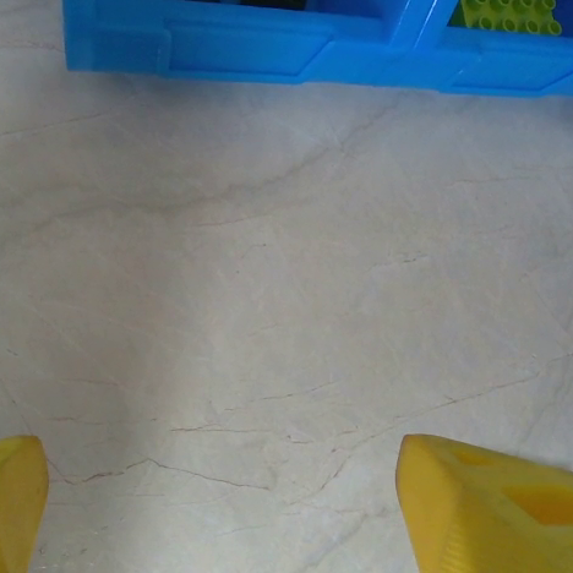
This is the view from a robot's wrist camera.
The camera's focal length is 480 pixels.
What is the current distance between the fingertips and the lime green lego, in meters? Roughly is fine. Roughly 0.29m.
From the wrist cam's point of view, where is the blue bin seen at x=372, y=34 relative to the gripper's aim, horizontally and vertically, in meters? Roughly is fine. Right 0.07m, then up 0.08m.
How far ahead of the fingertips is the blue bin, measured along the gripper's pointing direction, in meters? Roughly is fine. Roughly 0.17m.
